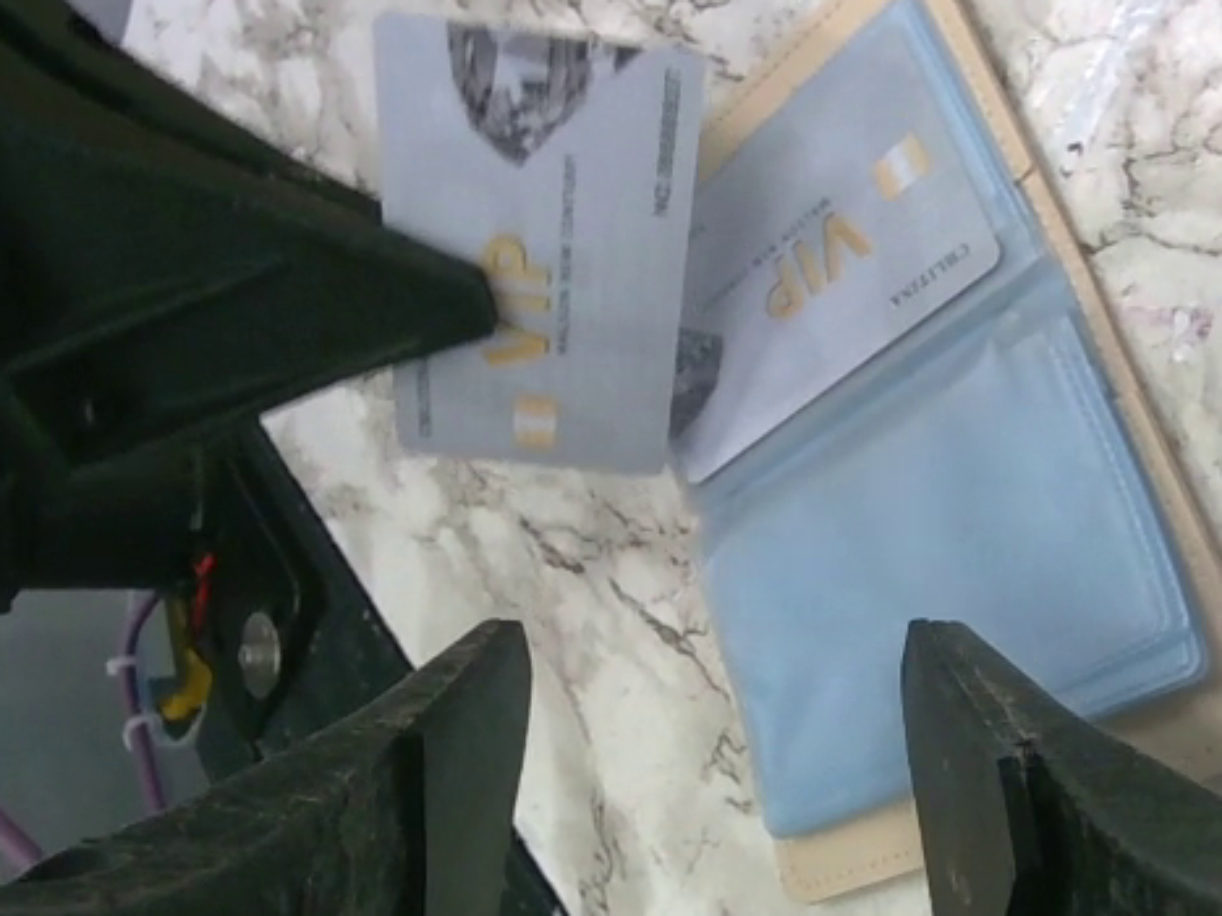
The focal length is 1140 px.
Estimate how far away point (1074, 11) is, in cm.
19.3
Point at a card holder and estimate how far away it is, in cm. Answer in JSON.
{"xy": [943, 501], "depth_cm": 19.6}
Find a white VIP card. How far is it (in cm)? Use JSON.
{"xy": [841, 231], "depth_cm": 21.7}
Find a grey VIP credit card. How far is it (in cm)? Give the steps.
Position in the image: (542, 126)
Endpoints: (410, 233), (683, 260)
Apparent size = sqrt((683 - 410)^2 + (260 - 233)^2) = 274 px
Physical size ≈ 4.9 cm
Depth = focal length * physical size / apparent size = 1140 * 4.9 / 274 = 20.4 cm
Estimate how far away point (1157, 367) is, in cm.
18.0
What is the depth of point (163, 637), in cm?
46.5
